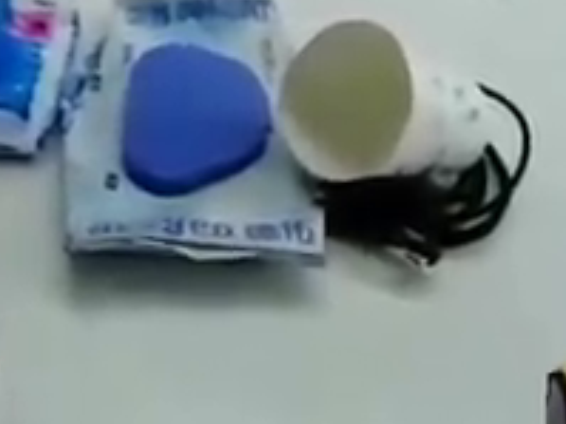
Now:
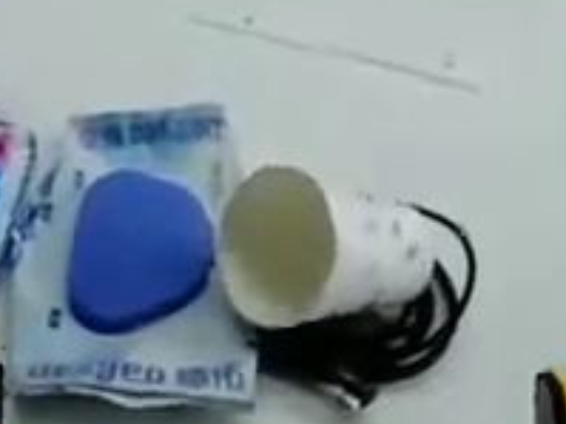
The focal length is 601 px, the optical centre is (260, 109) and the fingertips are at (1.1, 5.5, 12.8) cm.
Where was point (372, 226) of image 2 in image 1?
[438, 83]
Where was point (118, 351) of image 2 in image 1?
[181, 210]
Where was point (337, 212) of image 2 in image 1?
[411, 63]
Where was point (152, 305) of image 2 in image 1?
[211, 168]
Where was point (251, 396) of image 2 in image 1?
[322, 250]
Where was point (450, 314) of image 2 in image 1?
[502, 189]
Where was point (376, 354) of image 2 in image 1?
[437, 217]
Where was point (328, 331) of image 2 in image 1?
[395, 188]
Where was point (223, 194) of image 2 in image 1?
[276, 66]
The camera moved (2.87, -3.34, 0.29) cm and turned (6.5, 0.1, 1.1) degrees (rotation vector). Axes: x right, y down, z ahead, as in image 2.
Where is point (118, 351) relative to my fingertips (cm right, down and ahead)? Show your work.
Match in image 1: (181, 210)
Lens distortion: too large to triangulate
Estimated depth ≈ 24.1 cm
Right of the camera ≈ -6.2 cm
Down from the camera ≈ 10.5 cm
Offset = (right, down, depth) - fingertips = (-6.2, 10.5, 24.1) - (1.1, 5.5, 12.8) = (-7.3, 5.0, 11.3) cm
Would closing now pinch that exact spot? no
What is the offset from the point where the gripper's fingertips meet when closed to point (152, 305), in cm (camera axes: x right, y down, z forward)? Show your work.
Match in image 1: (211, 168)
Lens distortion: too large to triangulate
Estimated depth ≈ 26.5 cm
Right of the camera ≈ -5.0 cm
Down from the camera ≈ 9.1 cm
Offset = (right, down, depth) - fingertips = (-5.0, 9.1, 26.5) - (1.1, 5.5, 12.8) = (-6.1, 3.6, 13.7) cm
Would closing now pinch that exact spot? no
